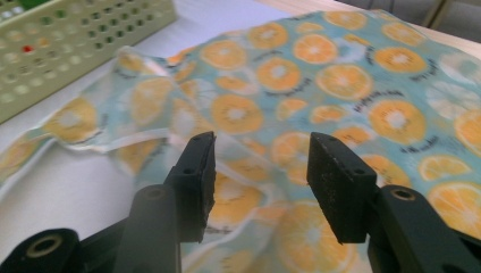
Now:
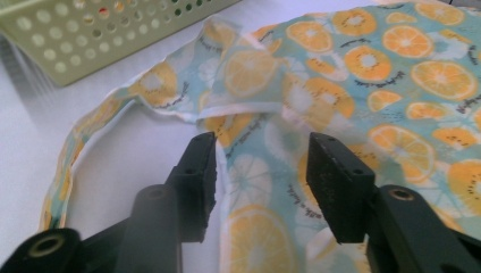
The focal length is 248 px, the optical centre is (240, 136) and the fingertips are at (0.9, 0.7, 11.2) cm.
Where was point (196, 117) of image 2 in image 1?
[109, 149]
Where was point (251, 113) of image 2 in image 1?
[153, 139]
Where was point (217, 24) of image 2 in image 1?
[131, 55]
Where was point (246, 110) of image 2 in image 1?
[149, 138]
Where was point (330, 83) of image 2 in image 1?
[240, 98]
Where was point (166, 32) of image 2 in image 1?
[89, 67]
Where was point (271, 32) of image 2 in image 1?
[188, 55]
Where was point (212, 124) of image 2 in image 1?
[127, 153]
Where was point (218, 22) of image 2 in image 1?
[131, 53]
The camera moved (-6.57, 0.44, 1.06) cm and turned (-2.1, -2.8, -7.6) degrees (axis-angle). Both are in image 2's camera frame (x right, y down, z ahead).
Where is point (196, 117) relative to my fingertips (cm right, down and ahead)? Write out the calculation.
In image 1: (109, 149)
Lens distortion: small
Without the rotation = (109, 149) rotated by (2.1, 2.8, 7.6) degrees = (124, 123)
Shift in x = 124 - 196 = -72 px
Pixels from centre = 124 - 240 = -116 px
Depth = (focal length * move right - pixels from centre * move ahead) / shift = (248 * (-6.57) - (-116) * 1.06) / (-72) = (-1629.36 - (-122.96)) / (-72) = -1506.4 / (-72) = 20.9 cm
Right of the camera = (x - centre x) * depth / focal length = (196 - 240) * 20.9 / 248 = -3.7 cm
Down from the camera = (y - centre y) * depth / focal length = (117 - 136) * 20.9 / 248 = -1.6 cm
From the fingertips = (right, down, depth) - fingertips = (-3.7, -1.6, 20.9) - (0.9, 0.7, 11.2) = (-4.6, -2.3, 9.7) cm
Between the fingers? no
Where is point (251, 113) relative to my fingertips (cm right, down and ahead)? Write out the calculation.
In image 1: (153, 139)
Lens distortion: small
Without the rotation = (153, 139) rotated by (2.1, 2.8, 7.6) degrees = (167, 119)
Shift in x = 167 - 251 = -84 px
Pixels from centre = 167 - 240 = -73 px
Depth = (focal length * move right - pixels from centre * move ahead) / shift = (248 * (-6.57) - (-73) * 1.06) / (-84) = (-1629.36 - (-77.38)) / (-84) = -1551.98 / (-84) = 18.5 cm
Right of the camera = (x - centre x) * depth / focal length = (251 - 240) * 18.5 / 248 = 0.8 cm
Down from the camera = (y - centre y) * depth / focal length = (113 - 136) * 18.5 / 248 = -1.7 cm
From the fingertips = (right, down, depth) - fingertips = (0.8, -1.7, 18.5) - (0.9, 0.7, 11.2) = (-0.1, -2.4, 7.3) cm
Between the fingers? no
